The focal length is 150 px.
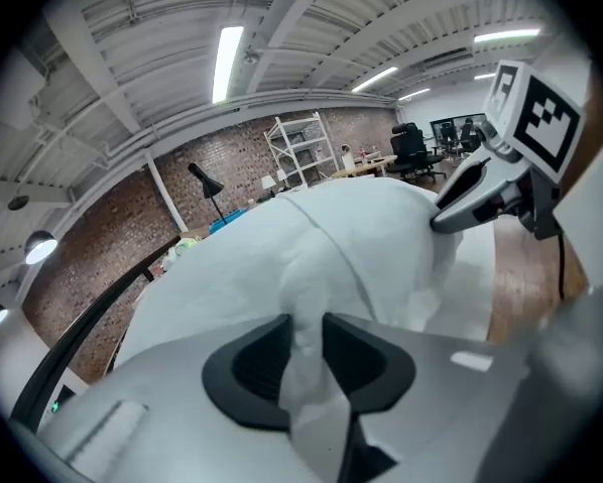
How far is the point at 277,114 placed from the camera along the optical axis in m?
2.716

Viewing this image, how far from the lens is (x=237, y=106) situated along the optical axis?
204.5 cm

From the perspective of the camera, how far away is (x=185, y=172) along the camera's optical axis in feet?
6.971

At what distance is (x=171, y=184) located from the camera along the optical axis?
204.6cm

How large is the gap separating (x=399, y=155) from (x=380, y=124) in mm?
3313

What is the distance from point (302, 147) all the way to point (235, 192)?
1605mm

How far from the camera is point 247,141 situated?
2555 mm

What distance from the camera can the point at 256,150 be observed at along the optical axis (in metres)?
2.674

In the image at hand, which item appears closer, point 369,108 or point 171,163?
point 171,163

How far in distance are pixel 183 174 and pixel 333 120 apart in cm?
382.8

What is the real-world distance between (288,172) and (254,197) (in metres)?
0.818

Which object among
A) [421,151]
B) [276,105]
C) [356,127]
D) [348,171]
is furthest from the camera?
[356,127]

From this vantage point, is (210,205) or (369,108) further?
(369,108)

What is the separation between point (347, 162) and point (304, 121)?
1.375 meters

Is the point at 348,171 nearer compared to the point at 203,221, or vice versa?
the point at 348,171

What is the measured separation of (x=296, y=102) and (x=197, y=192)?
2.977m

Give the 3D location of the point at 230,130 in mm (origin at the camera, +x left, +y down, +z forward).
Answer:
(1342, -2103, 2352)

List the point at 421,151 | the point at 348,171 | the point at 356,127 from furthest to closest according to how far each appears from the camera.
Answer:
the point at 356,127 > the point at 421,151 > the point at 348,171

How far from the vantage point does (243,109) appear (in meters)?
2.332

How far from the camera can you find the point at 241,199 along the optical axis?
2.700 metres

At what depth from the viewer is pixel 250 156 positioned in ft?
8.666

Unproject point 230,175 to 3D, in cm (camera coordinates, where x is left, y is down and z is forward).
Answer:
(130.5, -120.8, 252.7)

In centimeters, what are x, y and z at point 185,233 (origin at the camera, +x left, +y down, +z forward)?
(84.3, -5.8, 94.7)
